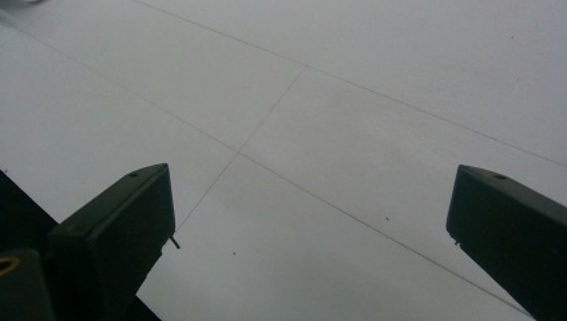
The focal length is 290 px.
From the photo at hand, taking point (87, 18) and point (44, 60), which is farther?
point (87, 18)

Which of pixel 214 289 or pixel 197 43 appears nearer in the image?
pixel 214 289

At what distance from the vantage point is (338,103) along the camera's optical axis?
21.8cm

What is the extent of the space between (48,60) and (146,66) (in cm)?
10.9

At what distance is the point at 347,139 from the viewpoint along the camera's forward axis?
204 millimetres

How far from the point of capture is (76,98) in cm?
25.6

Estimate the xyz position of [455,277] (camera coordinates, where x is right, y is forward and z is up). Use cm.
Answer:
(9.4, 15.7, -6.4)

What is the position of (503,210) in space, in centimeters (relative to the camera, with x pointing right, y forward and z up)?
(5.6, 7.4, -1.3)

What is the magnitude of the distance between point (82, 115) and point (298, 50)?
0.193 meters

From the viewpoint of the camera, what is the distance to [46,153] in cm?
23.2

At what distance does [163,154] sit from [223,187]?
0.057m

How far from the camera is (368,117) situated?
210 mm

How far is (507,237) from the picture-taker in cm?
7.3

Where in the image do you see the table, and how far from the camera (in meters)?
(375, 100), 0.215 meters

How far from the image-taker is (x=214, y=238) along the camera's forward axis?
0.184m

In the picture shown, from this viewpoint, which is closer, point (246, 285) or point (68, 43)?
point (246, 285)

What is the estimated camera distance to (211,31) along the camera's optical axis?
0.899 feet

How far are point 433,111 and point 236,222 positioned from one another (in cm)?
15.7
